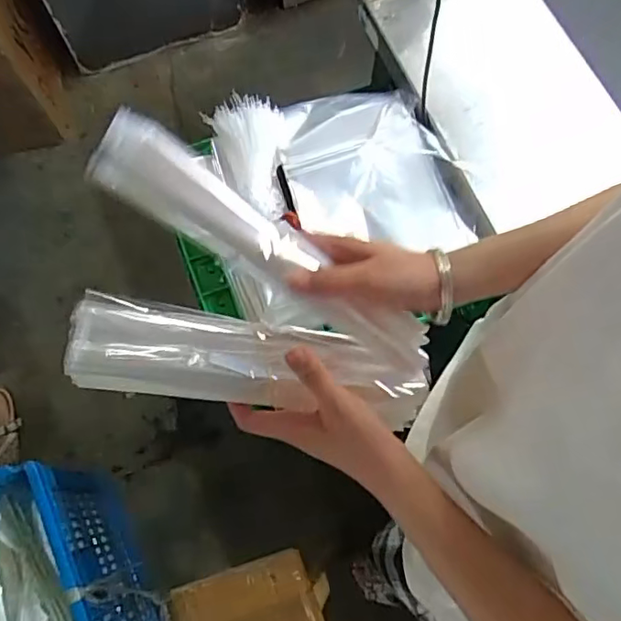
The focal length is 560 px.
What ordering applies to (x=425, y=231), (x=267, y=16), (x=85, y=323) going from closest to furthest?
(x=85, y=323), (x=425, y=231), (x=267, y=16)

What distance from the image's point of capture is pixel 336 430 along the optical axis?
394 millimetres

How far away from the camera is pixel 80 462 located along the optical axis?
4.397 feet

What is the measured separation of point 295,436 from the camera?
0.409 metres

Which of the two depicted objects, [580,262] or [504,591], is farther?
[504,591]

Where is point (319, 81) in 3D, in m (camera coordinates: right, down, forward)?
(0.027, -0.724, 1.780)

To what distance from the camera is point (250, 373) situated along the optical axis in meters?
0.413

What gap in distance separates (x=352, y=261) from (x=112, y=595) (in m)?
0.952

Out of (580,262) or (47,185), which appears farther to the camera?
(47,185)

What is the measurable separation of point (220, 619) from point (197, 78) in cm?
144.2

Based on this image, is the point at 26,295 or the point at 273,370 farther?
the point at 26,295

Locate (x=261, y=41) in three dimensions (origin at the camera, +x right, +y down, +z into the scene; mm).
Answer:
(-144, -792, 1662)

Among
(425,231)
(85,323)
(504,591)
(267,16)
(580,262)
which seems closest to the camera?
(580,262)

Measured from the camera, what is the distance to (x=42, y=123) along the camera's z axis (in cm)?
159.5

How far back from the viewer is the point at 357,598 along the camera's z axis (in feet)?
4.141

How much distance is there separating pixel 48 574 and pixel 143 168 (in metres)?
0.918

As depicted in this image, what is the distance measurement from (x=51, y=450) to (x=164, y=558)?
0.377 meters

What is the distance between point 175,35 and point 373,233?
130.3cm

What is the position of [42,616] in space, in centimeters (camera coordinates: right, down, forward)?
(-46.4, 53.0, 97.6)

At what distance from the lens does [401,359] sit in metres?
0.437

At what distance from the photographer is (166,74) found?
165.3cm

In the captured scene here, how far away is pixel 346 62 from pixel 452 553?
1698mm

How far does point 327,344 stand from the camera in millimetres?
453
